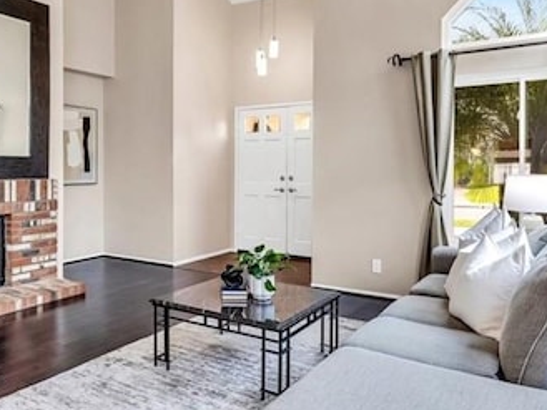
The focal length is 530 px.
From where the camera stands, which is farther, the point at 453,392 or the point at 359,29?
the point at 359,29

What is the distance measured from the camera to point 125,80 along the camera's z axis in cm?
658

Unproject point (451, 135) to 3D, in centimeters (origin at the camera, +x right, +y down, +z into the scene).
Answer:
(150, -62, 481)

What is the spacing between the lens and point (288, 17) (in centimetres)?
698

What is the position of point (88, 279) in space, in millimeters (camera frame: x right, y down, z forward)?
(-2028, 820, 5594)

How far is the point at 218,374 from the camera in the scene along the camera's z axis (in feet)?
10.7

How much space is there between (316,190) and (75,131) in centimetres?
319

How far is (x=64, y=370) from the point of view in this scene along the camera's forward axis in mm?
3167

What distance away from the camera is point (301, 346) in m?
3.84

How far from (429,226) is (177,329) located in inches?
93.7

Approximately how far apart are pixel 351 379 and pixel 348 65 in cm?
384

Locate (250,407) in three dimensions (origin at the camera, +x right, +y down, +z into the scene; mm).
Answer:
(-139, 1052, 2855)

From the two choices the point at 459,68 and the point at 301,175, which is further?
the point at 301,175

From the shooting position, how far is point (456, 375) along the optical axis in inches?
80.4

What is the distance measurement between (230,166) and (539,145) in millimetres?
4052

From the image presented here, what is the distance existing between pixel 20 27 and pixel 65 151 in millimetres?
1978

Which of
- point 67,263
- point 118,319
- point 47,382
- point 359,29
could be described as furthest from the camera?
point 67,263

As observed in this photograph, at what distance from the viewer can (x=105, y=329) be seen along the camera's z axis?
399 cm

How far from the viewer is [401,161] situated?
5.05m

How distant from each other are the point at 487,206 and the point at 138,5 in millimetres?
4614

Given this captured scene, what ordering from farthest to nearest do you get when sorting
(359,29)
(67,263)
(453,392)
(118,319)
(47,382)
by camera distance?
(67,263)
(359,29)
(118,319)
(47,382)
(453,392)

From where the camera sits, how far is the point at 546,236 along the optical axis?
330cm

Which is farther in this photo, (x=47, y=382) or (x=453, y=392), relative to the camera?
(x=47, y=382)
